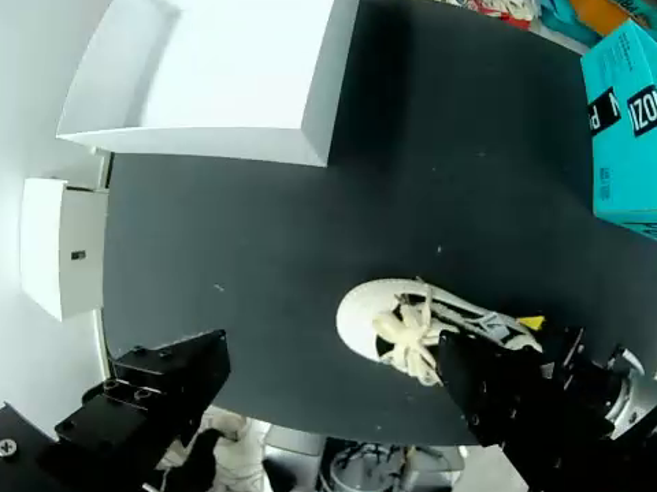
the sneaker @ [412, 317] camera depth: 26.9 cm
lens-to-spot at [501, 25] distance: 29.0 cm
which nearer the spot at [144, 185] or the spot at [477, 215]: The spot at [477, 215]
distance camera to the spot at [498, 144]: 31.1 cm
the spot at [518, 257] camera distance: 31.7 cm
